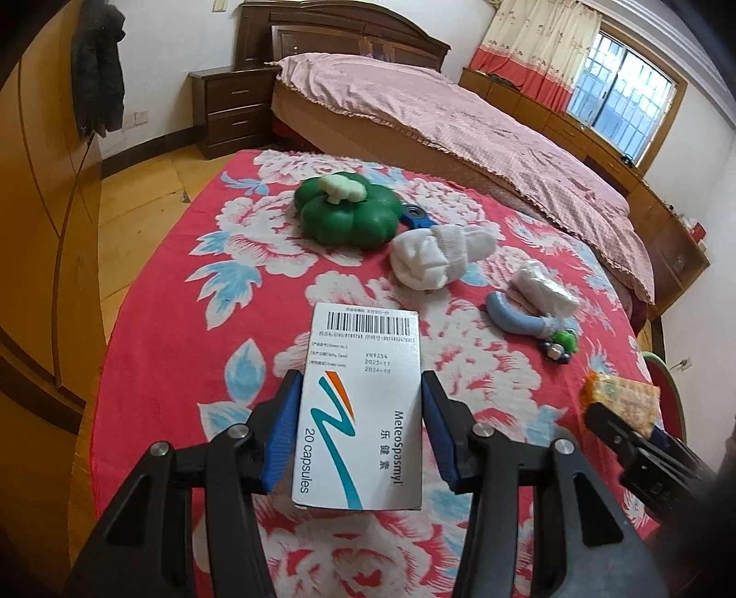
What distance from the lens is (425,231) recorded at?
20.1 centimetres

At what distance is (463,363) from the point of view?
7.05 inches

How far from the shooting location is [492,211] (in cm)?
32.8

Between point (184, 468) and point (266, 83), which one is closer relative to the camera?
point (184, 468)

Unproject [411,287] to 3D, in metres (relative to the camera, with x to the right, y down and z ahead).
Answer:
(0.032, -0.012, 0.192)

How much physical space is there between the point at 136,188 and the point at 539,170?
178.7 centimetres

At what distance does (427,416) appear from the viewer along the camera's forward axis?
0.334ft

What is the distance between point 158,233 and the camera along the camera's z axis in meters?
0.880

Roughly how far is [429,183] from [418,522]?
347 millimetres

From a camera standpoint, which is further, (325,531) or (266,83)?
(266,83)

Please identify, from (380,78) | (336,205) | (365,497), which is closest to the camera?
(365,497)

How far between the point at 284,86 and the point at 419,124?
0.814m

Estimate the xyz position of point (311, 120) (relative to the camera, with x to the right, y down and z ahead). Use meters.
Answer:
(-0.248, -0.851, 1.095)

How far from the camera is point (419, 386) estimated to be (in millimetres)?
112

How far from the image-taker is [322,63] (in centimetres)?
112.6

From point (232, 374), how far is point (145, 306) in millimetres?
84

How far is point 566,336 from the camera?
18.9cm

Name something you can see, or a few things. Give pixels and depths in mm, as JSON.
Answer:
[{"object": "floral cloth", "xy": [184, 294], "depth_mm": 163}, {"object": "medicine box", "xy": [362, 405], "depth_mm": 105}]
